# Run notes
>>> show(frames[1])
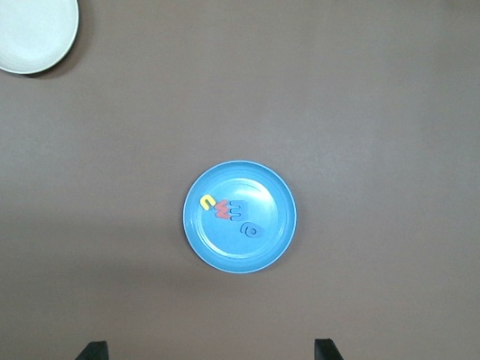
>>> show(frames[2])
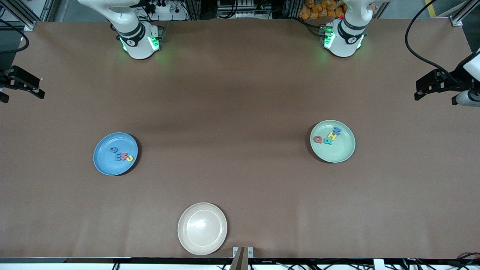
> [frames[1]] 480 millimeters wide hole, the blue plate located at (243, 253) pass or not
yep
